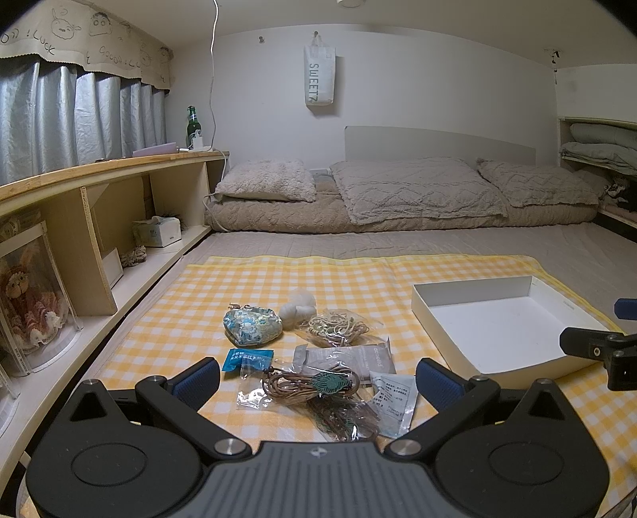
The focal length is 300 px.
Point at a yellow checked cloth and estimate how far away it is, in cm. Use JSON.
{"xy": [182, 330], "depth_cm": 47.6}
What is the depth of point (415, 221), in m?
1.06
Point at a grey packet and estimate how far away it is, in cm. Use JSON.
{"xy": [361, 358], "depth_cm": 39.9}
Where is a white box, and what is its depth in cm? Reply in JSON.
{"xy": [158, 231], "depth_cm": 82.7}
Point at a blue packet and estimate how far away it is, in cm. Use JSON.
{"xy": [235, 357], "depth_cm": 40.0}
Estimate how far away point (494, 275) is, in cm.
67.5
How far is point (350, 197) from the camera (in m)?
1.09
